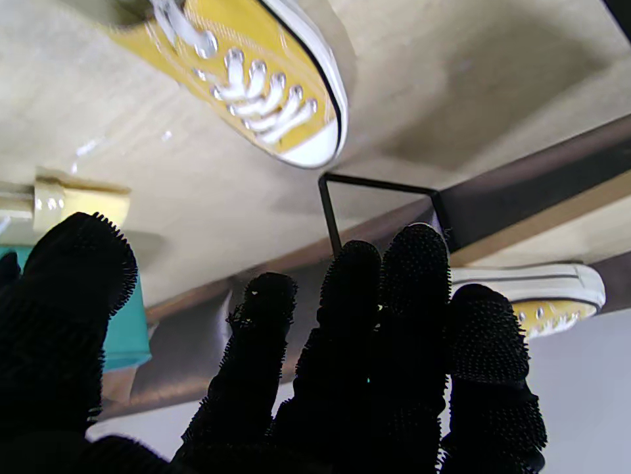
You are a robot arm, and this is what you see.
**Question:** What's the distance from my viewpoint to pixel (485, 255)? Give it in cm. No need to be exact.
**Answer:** Its depth is about 25 centimeters.

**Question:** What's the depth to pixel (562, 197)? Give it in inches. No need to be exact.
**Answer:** It's 18 inches away.

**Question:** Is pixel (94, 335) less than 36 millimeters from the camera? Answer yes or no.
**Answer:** no

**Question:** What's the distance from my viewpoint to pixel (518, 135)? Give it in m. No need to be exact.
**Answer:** Roughly 0.43 meters from the viewpoint.

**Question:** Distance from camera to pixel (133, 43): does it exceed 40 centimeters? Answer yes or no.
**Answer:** no

